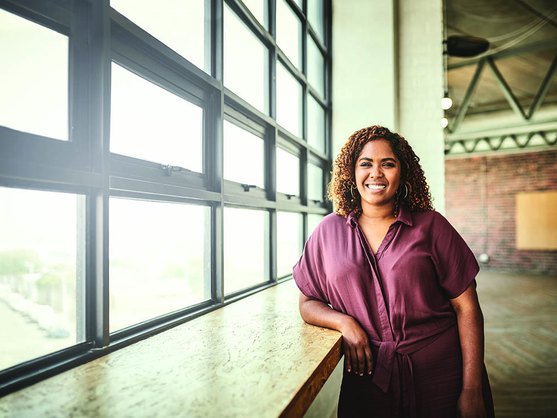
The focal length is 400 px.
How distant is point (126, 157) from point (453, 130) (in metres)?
8.23

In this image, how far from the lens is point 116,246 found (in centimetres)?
133

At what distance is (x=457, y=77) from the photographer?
25.9 feet

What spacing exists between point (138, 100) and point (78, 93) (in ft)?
1.02

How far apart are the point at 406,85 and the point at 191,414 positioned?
356 cm

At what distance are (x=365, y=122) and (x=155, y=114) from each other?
8.11ft

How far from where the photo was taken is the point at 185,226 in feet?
5.66

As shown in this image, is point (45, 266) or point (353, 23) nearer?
point (45, 266)

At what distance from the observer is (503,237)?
9.65 metres

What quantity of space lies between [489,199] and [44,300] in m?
10.6

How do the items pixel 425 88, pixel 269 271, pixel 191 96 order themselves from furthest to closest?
pixel 425 88
pixel 269 271
pixel 191 96

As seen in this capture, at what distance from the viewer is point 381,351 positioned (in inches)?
53.9

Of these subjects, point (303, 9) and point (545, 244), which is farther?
point (545, 244)

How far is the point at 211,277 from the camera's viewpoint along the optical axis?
1.86m

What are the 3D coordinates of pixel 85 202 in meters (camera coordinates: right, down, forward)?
(-0.56, -0.02, 1.15)

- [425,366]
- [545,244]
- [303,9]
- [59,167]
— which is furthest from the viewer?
[545,244]

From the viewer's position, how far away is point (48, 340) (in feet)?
3.49

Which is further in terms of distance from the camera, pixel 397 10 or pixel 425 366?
pixel 397 10

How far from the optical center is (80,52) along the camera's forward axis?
1125mm

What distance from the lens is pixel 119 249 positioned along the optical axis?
4.42 feet

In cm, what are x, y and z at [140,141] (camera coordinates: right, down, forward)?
(-49, -24, 142)

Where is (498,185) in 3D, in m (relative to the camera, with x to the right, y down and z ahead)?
(5.42, -0.58, 9.71)

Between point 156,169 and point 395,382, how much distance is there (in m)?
1.13
